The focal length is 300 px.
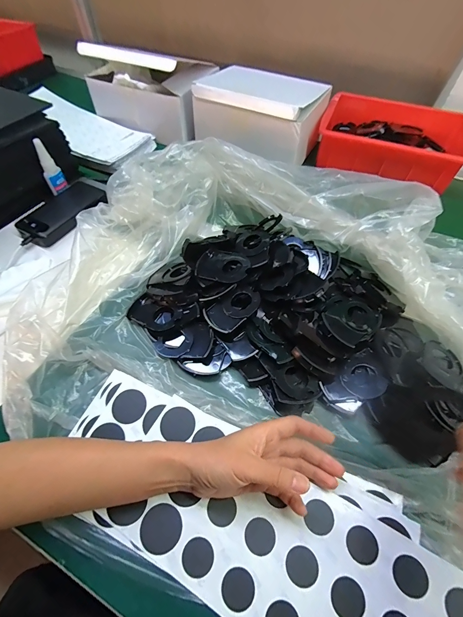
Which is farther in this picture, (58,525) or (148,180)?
(148,180)

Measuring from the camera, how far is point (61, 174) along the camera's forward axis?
556 millimetres

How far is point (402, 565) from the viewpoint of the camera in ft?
0.891

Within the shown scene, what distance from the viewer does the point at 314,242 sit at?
0.502m

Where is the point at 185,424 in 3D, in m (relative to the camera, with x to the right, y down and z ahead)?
(-0.054, 0.136, 0.345)

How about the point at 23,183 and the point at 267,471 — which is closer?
the point at 267,471

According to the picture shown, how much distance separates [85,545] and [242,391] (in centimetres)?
21.5

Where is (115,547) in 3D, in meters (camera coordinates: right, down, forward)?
(-0.110, 0.227, 0.280)

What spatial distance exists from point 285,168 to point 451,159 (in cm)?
33.4

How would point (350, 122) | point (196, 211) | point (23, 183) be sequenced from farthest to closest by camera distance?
point (350, 122)
point (23, 183)
point (196, 211)

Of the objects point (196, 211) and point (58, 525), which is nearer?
point (58, 525)

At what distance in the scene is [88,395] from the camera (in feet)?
1.199

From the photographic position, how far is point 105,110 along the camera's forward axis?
71.2cm

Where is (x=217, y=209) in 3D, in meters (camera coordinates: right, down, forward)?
(-0.025, -0.181, 0.539)

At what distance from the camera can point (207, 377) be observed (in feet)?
1.262

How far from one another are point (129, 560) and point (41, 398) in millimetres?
192

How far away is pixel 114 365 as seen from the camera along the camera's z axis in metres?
0.379

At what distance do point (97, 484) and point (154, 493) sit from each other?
0.054m

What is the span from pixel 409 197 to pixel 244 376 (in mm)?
365

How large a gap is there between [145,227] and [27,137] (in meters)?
0.249

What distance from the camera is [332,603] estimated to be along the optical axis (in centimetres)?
25.8

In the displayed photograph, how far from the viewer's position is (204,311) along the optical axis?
41.6cm

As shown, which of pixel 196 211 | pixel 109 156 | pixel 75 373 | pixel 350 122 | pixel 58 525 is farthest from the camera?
pixel 350 122
